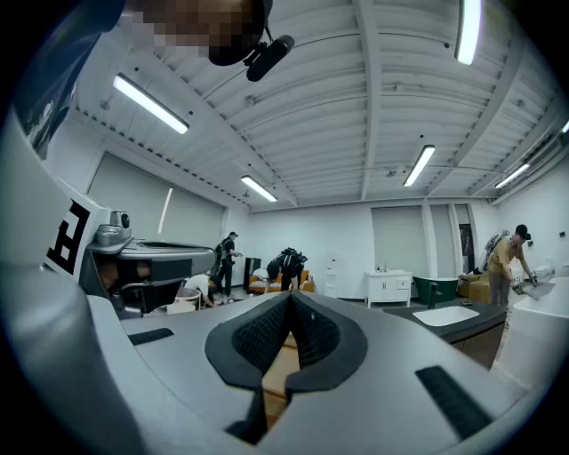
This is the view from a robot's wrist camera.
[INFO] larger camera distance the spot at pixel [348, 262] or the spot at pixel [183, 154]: spot at pixel [348, 262]
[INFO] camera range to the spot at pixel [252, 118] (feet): 4.9
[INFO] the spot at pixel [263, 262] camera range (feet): 13.9
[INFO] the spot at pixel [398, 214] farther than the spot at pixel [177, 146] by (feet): 4.2
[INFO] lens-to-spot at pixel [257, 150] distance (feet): 6.9
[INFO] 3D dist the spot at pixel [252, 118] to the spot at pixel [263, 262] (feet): 12.5
